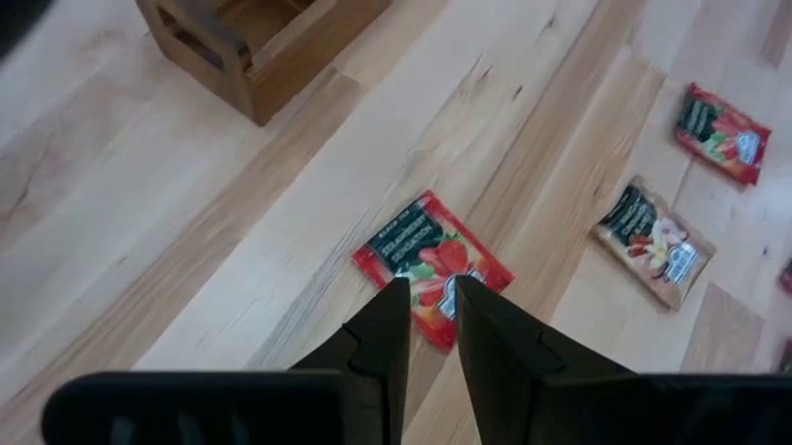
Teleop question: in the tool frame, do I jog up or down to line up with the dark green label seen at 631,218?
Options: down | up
down
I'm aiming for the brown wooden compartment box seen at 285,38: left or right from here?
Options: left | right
left
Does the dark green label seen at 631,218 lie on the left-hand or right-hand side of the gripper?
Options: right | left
right
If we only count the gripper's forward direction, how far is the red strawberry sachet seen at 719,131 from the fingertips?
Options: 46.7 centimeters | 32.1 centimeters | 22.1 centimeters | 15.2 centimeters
22.1 centimeters
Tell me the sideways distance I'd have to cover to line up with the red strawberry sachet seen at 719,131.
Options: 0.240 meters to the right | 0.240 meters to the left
0.240 meters to the right
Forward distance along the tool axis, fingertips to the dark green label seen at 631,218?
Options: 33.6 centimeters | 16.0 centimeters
16.0 centimeters
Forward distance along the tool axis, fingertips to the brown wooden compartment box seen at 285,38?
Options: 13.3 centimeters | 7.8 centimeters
13.3 centimeters
